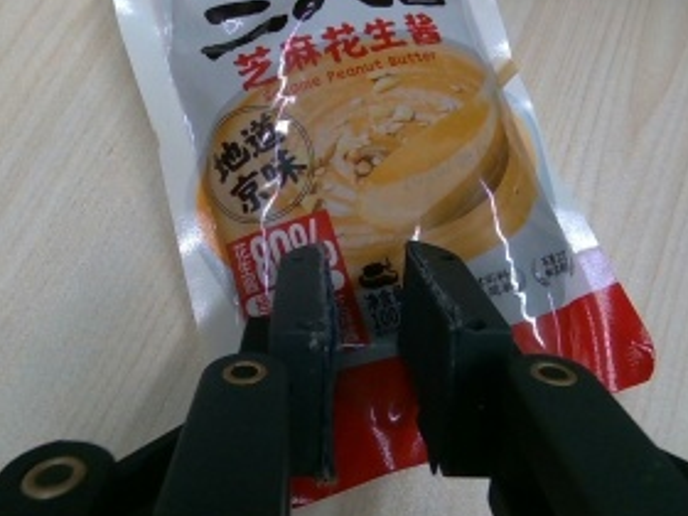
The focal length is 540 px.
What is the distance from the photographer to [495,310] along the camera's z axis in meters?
0.07

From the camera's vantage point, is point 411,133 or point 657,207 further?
point 657,207

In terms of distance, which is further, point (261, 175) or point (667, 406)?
point (667, 406)

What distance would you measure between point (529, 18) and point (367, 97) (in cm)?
8.1

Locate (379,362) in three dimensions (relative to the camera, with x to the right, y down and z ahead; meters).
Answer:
(0.006, 0.017, 0.090)

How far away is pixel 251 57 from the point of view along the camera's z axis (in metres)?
0.11

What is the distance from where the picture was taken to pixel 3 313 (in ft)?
0.35

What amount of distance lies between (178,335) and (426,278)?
0.189 ft

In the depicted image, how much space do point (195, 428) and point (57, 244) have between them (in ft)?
0.25

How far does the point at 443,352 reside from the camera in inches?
2.87

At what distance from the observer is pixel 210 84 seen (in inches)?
4.07

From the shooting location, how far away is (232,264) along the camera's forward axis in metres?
0.10

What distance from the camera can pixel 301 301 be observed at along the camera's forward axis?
0.08m

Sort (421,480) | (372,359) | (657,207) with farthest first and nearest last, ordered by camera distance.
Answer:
(657,207), (421,480), (372,359)

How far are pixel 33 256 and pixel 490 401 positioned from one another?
96 millimetres

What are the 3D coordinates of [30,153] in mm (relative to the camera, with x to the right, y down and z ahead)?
(-71, -24, 116)

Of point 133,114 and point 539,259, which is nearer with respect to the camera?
point 539,259

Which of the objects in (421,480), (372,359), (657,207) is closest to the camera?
(372,359)

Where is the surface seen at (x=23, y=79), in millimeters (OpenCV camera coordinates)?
(-75, -42, 121)

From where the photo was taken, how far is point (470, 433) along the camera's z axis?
0.07 m

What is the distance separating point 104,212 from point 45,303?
0.075 ft

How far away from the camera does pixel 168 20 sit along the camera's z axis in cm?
11.3
